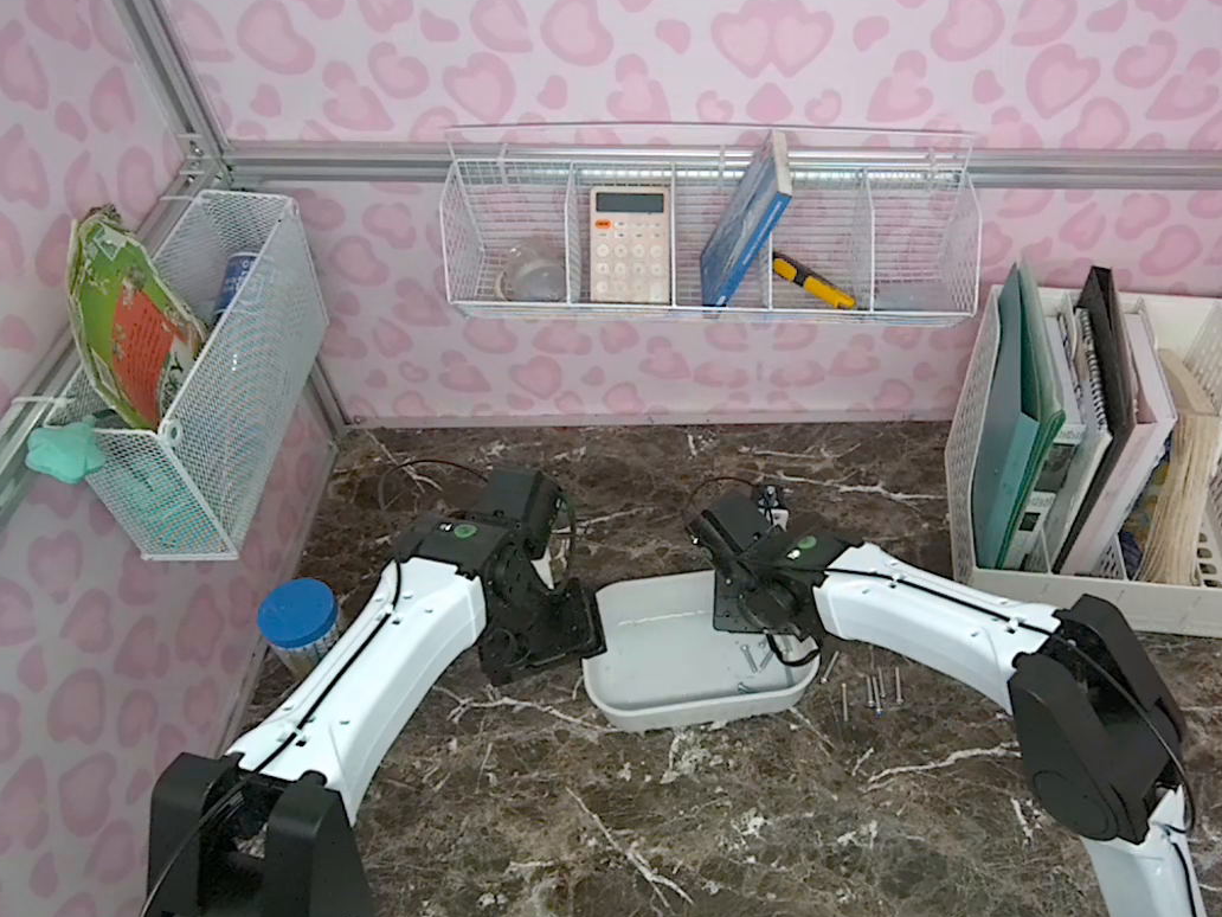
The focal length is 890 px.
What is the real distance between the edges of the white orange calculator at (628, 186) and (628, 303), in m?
0.125
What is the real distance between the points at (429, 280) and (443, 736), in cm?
55.1
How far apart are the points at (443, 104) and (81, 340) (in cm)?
44.4
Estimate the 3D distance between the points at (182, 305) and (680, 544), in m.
0.582
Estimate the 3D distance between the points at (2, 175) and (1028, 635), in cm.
85.4
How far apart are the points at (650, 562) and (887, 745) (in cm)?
35.3
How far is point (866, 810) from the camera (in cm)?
88.5
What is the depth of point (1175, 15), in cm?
87.7
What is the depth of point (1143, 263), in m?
1.096
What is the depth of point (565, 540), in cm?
111.0
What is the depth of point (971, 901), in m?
0.831
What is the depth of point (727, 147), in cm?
96.9
